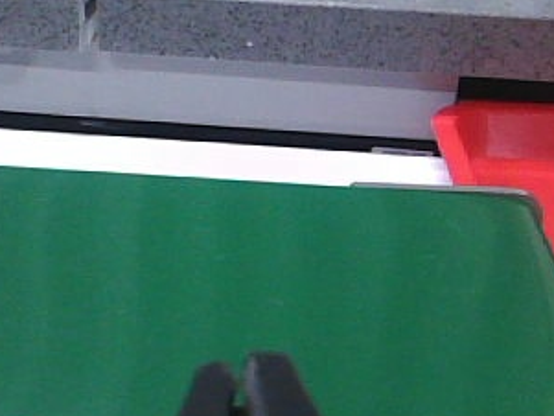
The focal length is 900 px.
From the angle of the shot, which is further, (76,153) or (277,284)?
(76,153)

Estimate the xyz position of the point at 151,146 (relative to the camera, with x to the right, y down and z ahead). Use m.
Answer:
(-0.077, -0.038, 0.554)

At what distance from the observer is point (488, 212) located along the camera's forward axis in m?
0.370

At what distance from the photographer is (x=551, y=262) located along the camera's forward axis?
344mm

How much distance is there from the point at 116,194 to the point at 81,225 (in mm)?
26

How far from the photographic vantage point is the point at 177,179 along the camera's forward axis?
37.6 cm

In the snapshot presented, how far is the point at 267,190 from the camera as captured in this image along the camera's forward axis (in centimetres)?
37.3

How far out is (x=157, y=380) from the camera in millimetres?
273

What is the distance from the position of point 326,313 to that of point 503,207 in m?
0.107

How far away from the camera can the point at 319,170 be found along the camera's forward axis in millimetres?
542

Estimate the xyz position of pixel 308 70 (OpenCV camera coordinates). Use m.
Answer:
(0.019, -0.082, 0.539)

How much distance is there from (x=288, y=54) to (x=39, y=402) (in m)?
0.308

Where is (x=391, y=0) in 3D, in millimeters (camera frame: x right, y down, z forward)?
(65, -118, 519)

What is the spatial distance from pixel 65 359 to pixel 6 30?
29.8 centimetres

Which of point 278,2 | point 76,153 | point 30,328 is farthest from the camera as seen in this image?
point 76,153

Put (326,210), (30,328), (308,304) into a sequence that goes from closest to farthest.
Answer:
1. (30,328)
2. (308,304)
3. (326,210)

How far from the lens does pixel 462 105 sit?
54.7 centimetres

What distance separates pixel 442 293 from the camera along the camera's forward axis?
320 mm

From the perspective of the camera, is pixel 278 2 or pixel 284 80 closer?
pixel 278 2

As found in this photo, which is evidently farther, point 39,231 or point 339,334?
point 39,231

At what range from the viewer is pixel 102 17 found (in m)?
0.516

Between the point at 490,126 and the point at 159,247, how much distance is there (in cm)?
28.1

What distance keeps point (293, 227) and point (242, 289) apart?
0.045 metres
